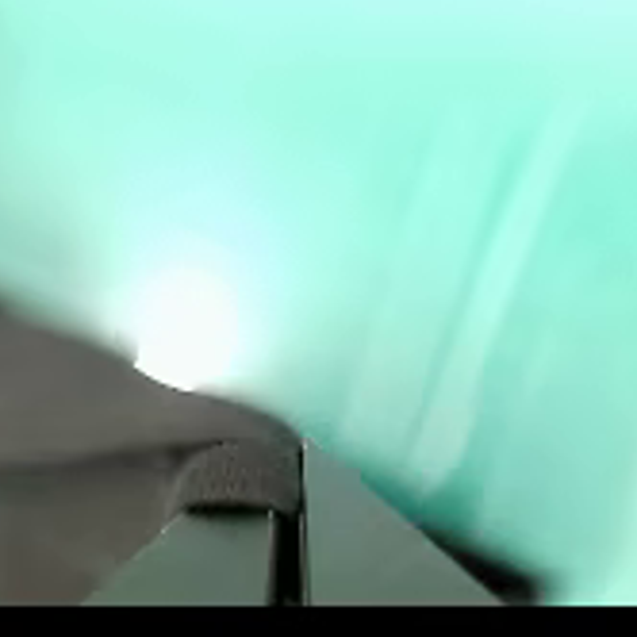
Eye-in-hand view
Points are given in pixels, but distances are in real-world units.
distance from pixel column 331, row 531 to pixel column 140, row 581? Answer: Approximately 2.9 centimetres.
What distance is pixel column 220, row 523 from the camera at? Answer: Approximately 12.3 centimetres.
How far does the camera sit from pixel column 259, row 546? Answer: Approximately 11.8 centimetres.
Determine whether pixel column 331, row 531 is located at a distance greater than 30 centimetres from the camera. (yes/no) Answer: No.
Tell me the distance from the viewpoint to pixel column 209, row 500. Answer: Approximately 13.0 centimetres.
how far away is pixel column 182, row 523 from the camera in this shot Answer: Approximately 12.2 centimetres.
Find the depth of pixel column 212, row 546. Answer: Approximately 11.5 centimetres.
